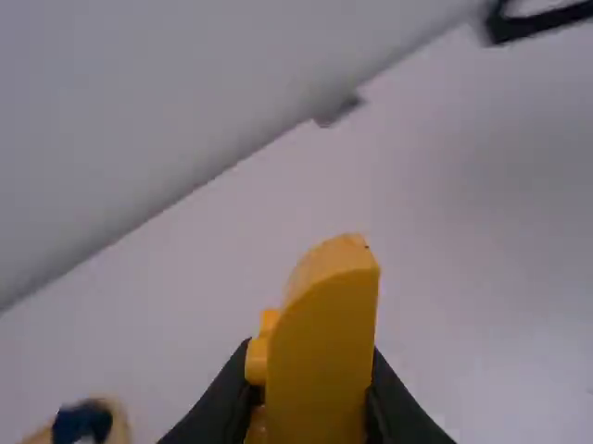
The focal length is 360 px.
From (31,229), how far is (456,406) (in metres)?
0.457

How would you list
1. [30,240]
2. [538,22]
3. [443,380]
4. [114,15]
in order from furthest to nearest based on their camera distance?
[30,240] → [114,15] → [443,380] → [538,22]

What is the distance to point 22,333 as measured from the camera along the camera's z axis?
41.8 cm

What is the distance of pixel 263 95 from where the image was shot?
43.7 cm

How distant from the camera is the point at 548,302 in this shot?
281 mm

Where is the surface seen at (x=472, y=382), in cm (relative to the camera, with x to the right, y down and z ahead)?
(12.6, 11.8, 26.9)

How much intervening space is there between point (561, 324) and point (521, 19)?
222mm

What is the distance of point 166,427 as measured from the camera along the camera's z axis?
317 mm

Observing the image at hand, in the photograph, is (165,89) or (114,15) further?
(165,89)

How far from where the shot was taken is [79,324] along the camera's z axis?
1.315 feet

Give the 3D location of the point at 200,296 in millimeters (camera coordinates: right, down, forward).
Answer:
(-108, 74, 374)

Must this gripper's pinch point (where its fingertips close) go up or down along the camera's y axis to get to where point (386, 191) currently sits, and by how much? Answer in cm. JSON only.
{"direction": "up", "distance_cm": 7.0}

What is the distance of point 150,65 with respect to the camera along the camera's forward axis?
350 mm

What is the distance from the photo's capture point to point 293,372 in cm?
6.5

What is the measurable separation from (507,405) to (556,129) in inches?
10.51

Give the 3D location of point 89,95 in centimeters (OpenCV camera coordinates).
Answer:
(-20.5, -12.4, 34.1)

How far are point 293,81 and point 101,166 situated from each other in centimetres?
24.2

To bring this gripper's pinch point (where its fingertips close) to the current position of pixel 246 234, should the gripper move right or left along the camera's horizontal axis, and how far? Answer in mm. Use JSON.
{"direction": "left", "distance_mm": 65}

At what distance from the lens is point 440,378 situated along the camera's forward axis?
27.7cm

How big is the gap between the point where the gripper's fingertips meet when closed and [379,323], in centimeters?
23.0

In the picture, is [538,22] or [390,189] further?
[390,189]

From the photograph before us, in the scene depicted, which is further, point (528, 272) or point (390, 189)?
point (390, 189)

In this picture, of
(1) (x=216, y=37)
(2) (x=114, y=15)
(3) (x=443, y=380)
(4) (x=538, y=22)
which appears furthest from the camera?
(1) (x=216, y=37)

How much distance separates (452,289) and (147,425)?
29.6cm

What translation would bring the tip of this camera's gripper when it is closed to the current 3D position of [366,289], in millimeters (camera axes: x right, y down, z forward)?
(10, -23, -32)

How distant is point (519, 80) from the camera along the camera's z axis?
0.398 metres

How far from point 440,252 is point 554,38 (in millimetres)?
305
